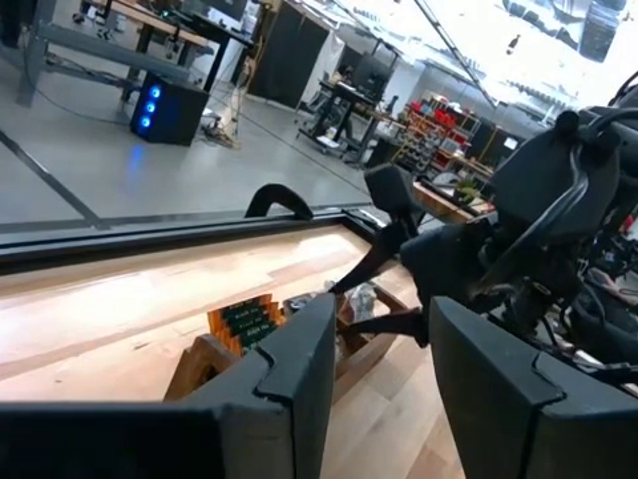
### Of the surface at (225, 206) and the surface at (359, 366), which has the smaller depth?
the surface at (359, 366)

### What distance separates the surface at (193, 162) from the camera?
10.6 feet

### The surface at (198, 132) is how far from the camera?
12.6 feet

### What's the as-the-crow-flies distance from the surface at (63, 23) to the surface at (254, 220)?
10.3 feet

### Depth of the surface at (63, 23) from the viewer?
9.7 feet

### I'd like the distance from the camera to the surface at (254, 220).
2.0 feet

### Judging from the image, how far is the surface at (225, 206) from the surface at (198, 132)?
4.4 feet

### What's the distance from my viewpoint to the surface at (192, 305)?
1.3 feet

